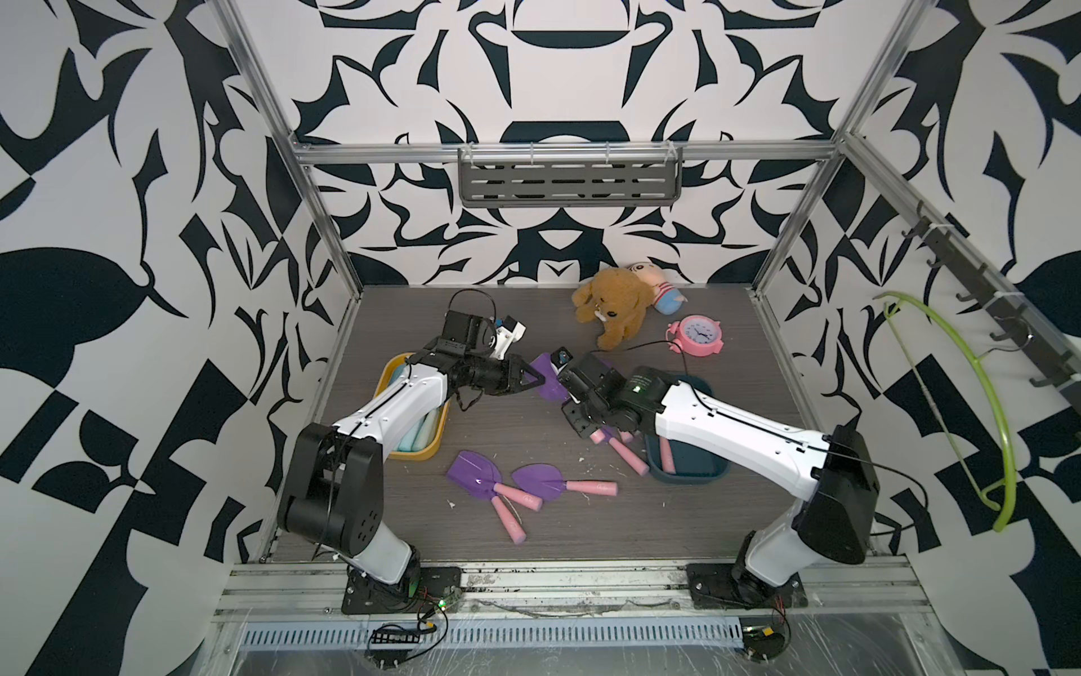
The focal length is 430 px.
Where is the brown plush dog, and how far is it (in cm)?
(617, 299), 97.0 cm
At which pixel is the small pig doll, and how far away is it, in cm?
(669, 299), 111.9 cm
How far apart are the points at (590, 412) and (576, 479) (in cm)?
27.0
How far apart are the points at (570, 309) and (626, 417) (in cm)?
63.4
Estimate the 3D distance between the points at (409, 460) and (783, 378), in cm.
90.0
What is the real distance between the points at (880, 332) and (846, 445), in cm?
54.9
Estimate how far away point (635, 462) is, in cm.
87.8
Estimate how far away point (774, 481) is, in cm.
48.5
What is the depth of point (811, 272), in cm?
106.3
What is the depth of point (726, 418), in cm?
50.2
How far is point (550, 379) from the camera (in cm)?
64.0
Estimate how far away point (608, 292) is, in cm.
97.1
